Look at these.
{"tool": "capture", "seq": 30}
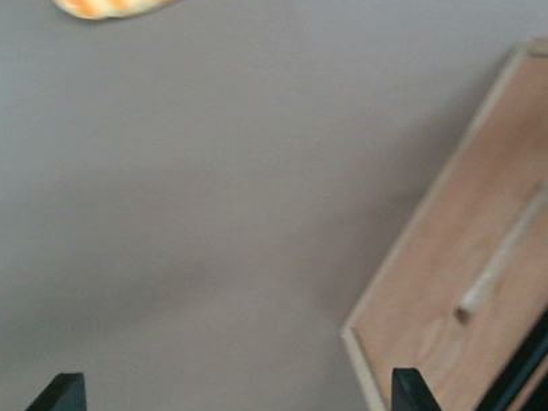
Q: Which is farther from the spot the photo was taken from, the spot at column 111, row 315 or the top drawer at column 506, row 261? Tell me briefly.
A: The spot at column 111, row 315, by depth.
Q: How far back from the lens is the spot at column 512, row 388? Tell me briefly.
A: Estimated at 26.7 cm.
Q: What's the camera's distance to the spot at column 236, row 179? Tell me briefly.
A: Estimated at 48.3 cm.
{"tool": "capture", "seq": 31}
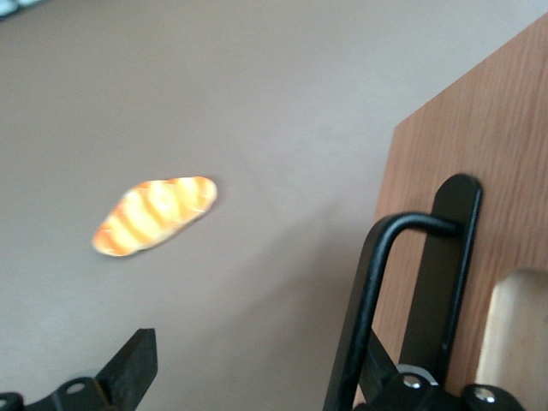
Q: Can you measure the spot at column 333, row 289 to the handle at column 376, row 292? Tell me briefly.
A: About 26.4 cm apart.
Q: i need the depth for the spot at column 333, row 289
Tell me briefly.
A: It's roughly 38.3 cm from the lens.
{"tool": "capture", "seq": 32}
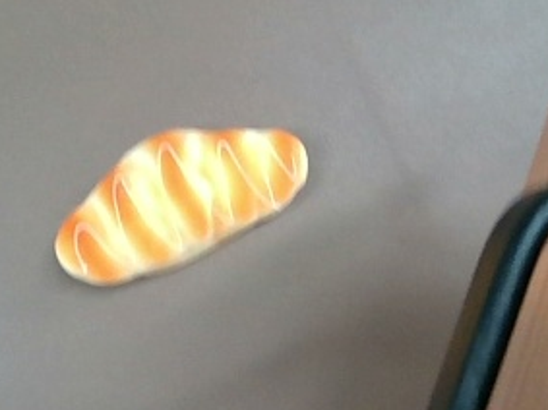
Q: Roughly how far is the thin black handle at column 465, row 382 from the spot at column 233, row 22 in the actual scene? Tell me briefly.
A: Approximately 30.3 cm.
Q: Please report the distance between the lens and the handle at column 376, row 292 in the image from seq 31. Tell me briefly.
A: Roughly 12.7 cm.
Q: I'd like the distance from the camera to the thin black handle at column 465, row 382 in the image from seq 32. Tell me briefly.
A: Depth: 14.0 cm.
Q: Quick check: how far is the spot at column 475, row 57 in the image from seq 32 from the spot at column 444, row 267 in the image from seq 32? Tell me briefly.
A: They're about 11.6 cm apart.
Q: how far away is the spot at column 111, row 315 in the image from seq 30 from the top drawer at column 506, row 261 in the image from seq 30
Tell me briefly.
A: Estimated: 36.0 cm.
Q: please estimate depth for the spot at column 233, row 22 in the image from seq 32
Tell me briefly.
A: Approximately 40.7 cm.
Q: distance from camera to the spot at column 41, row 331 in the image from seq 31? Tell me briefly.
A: 35.0 cm, roughly.
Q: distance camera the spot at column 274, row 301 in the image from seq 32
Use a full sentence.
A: The camera is 39.4 cm from the spot at column 274, row 301 in the image from seq 32.
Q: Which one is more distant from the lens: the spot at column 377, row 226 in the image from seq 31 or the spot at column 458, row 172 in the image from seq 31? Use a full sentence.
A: The spot at column 458, row 172 in the image from seq 31 lies farther out.
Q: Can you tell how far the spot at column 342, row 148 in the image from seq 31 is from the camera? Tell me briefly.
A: That's 39.9 cm.
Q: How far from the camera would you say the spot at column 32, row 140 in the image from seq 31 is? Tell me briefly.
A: Roughly 36.7 cm.
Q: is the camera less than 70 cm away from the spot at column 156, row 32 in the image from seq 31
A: yes
